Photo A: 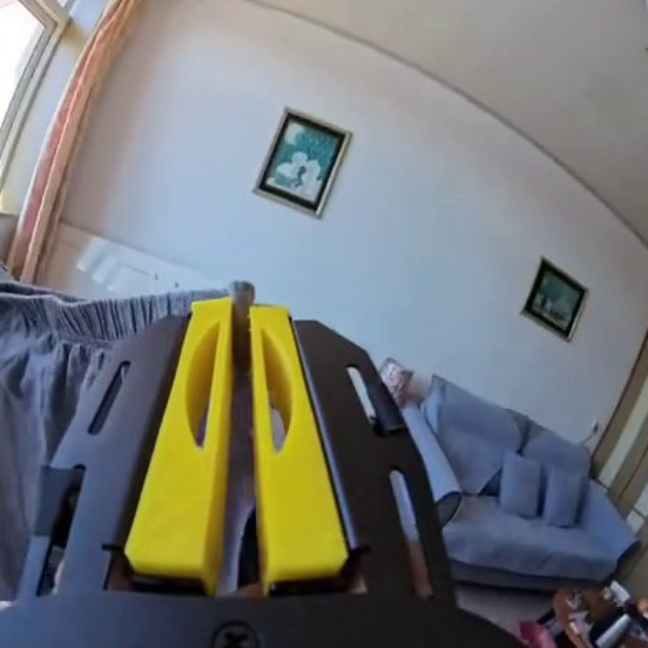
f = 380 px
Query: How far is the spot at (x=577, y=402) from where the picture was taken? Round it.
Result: About 2.8 m from the camera.
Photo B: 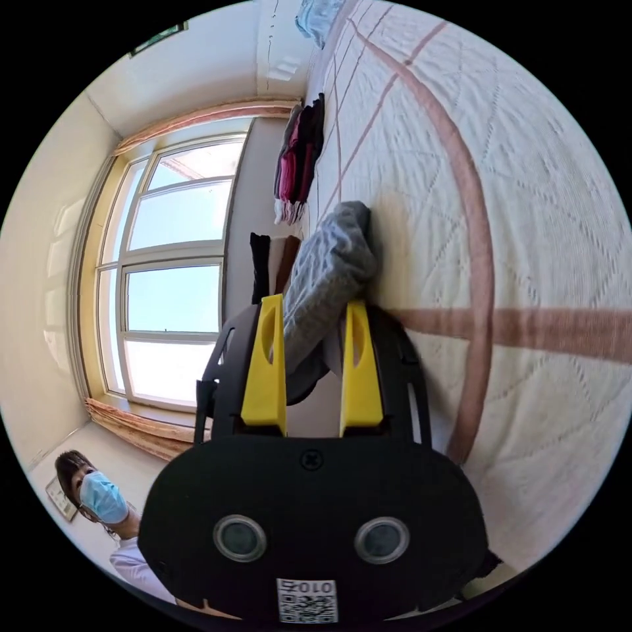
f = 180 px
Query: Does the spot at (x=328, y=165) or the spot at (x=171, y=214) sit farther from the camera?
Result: That's the spot at (x=171, y=214).
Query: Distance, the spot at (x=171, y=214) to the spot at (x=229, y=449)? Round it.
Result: That's roughly 2.1 m.
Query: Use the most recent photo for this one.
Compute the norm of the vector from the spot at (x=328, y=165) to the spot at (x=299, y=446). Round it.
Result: Estimated: 0.5 m.
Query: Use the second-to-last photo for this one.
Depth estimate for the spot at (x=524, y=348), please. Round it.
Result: 2.6 m.
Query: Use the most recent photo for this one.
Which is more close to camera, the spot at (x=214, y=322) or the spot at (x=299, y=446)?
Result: It's the spot at (x=299, y=446).
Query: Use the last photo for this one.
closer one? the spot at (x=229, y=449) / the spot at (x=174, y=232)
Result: The spot at (x=229, y=449) is nearer.
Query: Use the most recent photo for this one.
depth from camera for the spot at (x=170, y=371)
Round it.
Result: Looks like 1.3 m.
